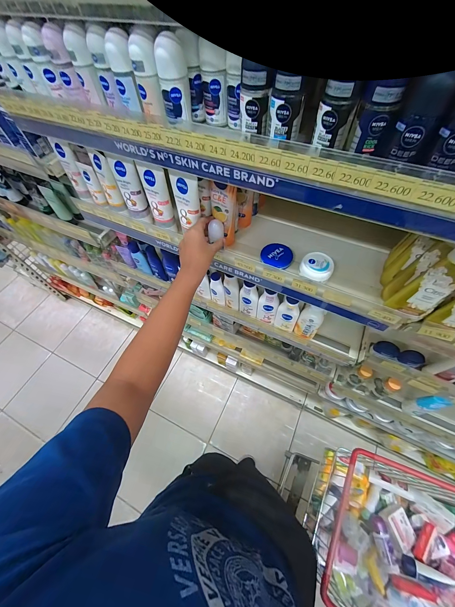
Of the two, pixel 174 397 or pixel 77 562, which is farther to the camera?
pixel 174 397

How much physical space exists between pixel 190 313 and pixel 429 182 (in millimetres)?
812

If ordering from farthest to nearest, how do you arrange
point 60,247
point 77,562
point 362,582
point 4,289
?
1. point 4,289
2. point 60,247
3. point 362,582
4. point 77,562

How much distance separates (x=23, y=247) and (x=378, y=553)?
88.10 inches

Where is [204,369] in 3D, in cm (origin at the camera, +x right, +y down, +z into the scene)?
(-14.8, 43.0, 155.5)

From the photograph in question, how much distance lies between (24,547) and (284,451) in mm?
1354

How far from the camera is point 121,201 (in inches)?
24.28

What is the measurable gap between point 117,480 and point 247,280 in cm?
45.3

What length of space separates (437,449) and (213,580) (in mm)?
1108

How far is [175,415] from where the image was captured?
4.791 ft

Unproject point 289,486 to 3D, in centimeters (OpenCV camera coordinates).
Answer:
(28.8, 85.0, 110.7)

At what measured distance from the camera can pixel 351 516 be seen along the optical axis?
0.687 meters

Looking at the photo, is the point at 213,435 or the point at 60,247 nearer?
the point at 60,247

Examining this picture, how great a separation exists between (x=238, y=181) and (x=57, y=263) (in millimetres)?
1454

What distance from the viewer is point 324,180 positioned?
0.317 m

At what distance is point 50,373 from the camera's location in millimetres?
1734

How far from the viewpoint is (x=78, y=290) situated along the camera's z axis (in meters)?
1.708

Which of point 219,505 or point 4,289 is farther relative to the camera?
point 4,289

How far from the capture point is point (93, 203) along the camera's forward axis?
0.675 metres

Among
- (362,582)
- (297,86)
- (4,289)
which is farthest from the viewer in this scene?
(4,289)

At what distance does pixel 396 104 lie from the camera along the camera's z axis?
0.787 feet

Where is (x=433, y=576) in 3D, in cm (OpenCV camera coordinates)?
(52.2, 69.0, 60.3)

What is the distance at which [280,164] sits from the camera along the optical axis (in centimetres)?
32.4
